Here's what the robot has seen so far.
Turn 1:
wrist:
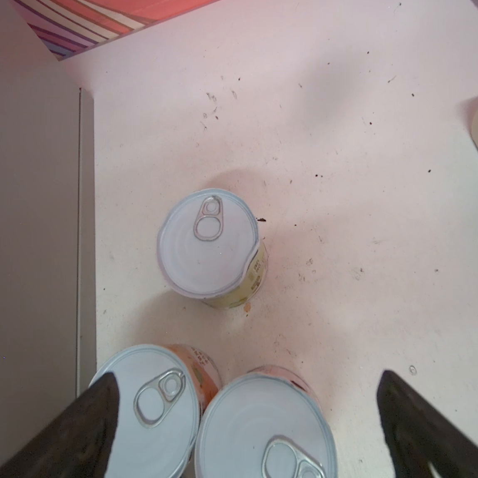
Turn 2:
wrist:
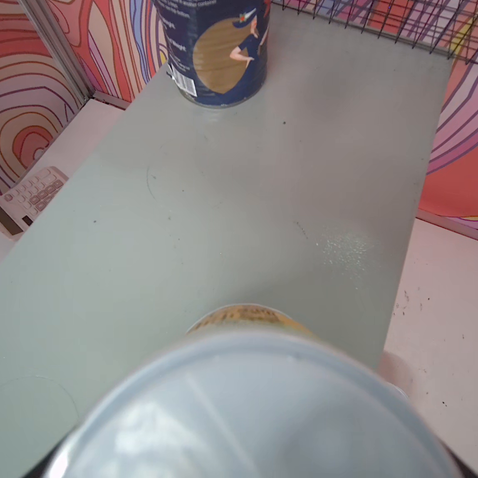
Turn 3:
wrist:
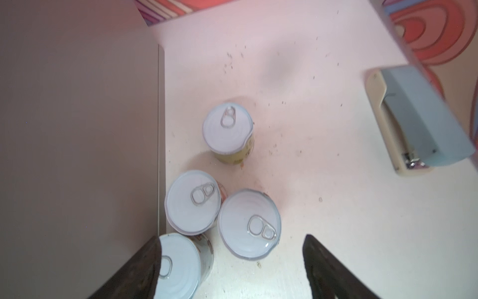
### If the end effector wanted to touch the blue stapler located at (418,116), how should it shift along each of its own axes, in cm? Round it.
Estimate: 24 cm to the right, 3 cm up and 14 cm forward.

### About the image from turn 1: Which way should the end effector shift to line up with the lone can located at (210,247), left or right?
I'm going with left.

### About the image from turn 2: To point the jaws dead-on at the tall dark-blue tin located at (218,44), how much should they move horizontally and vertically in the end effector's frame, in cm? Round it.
About 1 cm to the left and 10 cm up.

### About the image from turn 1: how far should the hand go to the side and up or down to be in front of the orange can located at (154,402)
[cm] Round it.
5 cm to the left and 7 cm down.

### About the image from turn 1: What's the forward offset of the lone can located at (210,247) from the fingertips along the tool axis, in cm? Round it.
It's 11 cm.

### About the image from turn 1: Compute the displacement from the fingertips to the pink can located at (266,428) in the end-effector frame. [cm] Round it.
That's 1 cm to the right, 7 cm down and 3 cm forward.

